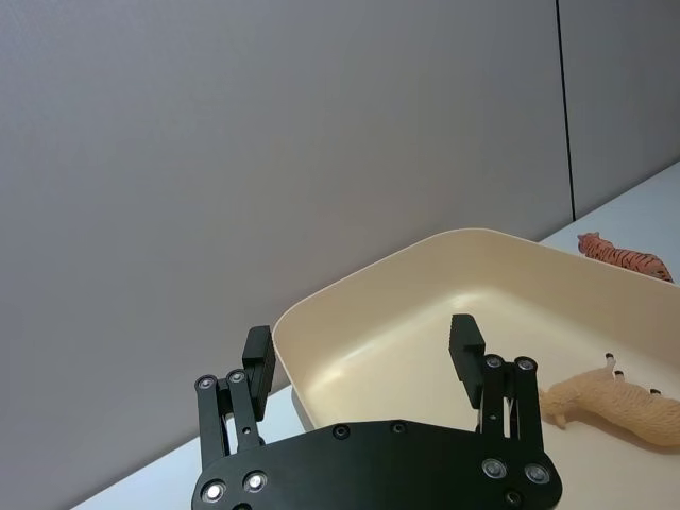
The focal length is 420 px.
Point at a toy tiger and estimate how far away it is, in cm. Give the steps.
Position in the image: (596, 249)
Edges: (579, 240), (665, 267)
Size in pixels = √((665 − 579)² + (267 − 240)²) = 90 px
True size ≈ 7.8 cm
Depth = focal length × true size / size in pixels = 420 × 7.8 / 90 = 36.4 cm
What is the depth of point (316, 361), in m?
0.39
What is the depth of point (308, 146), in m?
0.36
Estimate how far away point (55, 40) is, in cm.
26.0
